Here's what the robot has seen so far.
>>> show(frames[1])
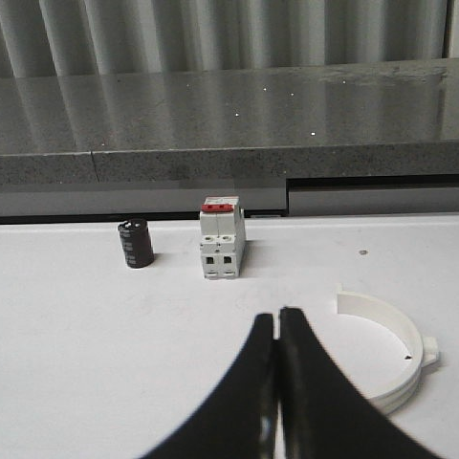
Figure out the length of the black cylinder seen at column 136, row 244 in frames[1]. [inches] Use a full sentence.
Taking its longest dimension, the black cylinder seen at column 136, row 244 in frames[1] measures about 2 inches.
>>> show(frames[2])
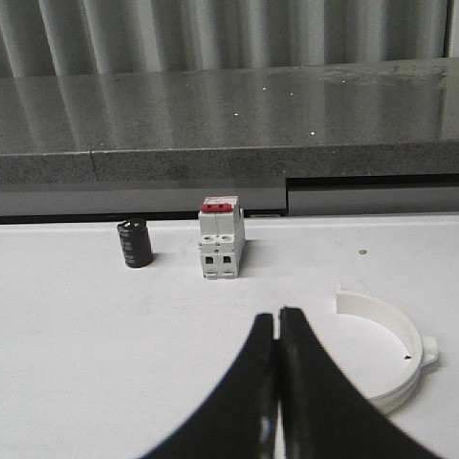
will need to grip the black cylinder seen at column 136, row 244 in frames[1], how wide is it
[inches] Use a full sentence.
The width across the black cylinder seen at column 136, row 244 in frames[1] works out to 1 inch.
